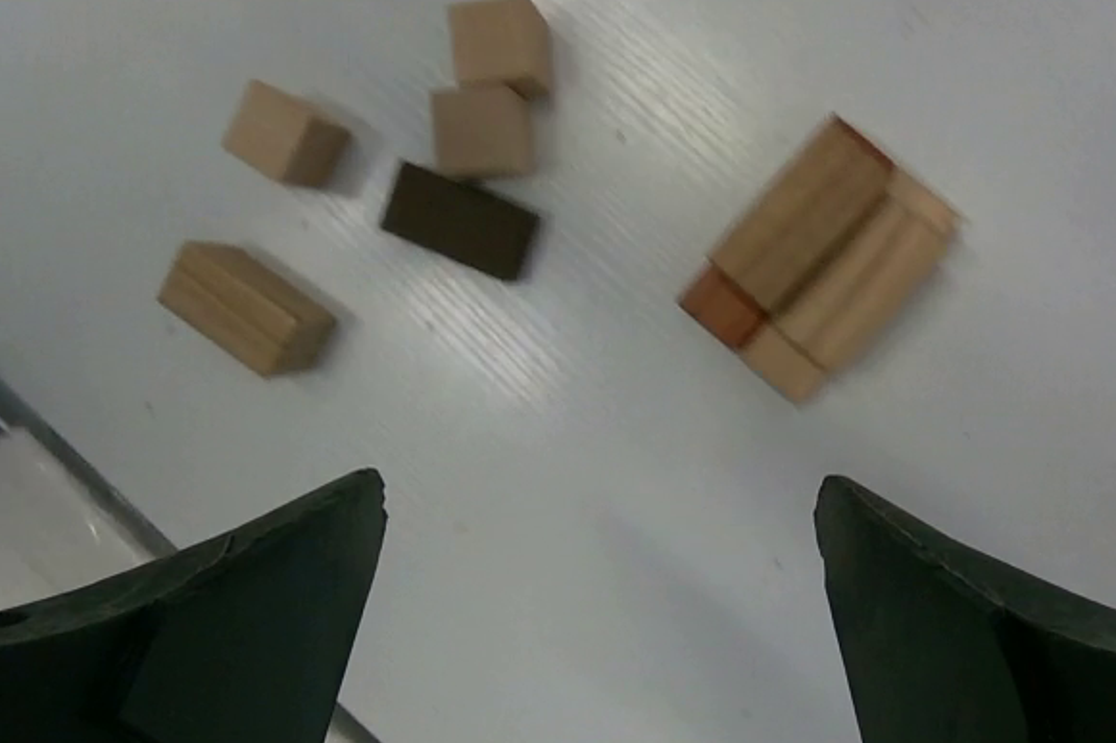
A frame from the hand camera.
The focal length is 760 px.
Query: From the camera's view, would pushing the dark brown wood block located at (465,223) on its right side make it slide toward the reddish-brown block located at (713,300)?
Result: No
Query: Which side of the reddish-brown block located at (713,300) is the dark brown wood block located at (465,223) on, right or left?
Result: Left
